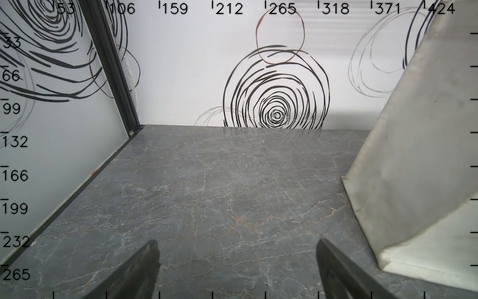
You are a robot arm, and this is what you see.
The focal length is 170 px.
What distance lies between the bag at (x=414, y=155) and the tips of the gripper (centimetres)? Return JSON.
{"value_cm": 21.3}

